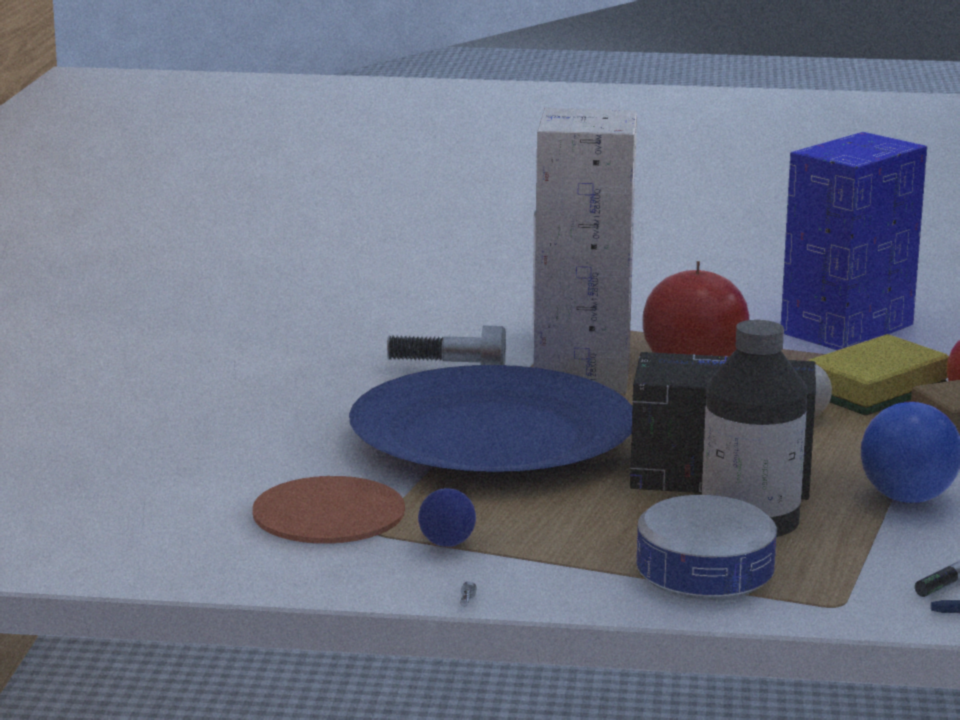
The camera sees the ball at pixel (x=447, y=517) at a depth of 1.35 m.
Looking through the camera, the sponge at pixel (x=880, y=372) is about 1.60 m away.
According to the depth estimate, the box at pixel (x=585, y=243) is 1.59 m from the camera.
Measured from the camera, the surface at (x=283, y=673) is 2.63 m away.
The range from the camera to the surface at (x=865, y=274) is 1.71 m.
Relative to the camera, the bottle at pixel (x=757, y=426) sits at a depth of 1.36 m.
